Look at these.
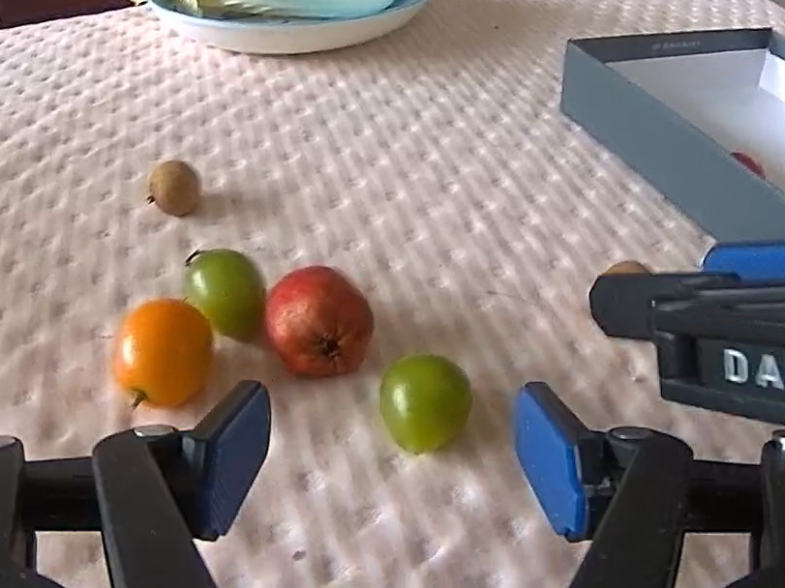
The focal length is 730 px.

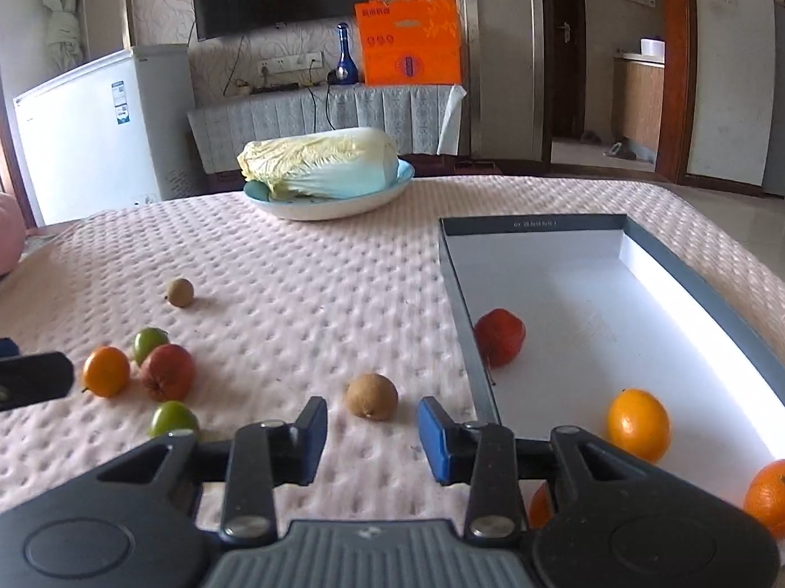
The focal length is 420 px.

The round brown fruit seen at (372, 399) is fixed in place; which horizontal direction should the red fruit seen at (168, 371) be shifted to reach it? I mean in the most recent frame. right
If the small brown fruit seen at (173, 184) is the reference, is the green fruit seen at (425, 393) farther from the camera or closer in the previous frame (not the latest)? closer
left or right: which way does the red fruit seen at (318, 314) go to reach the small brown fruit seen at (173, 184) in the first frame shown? left
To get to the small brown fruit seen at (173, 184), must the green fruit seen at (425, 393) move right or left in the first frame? left
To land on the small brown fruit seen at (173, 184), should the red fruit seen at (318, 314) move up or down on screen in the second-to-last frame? up
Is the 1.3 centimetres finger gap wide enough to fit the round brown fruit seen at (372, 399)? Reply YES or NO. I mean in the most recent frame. NO
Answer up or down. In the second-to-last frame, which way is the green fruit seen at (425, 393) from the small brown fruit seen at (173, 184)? down
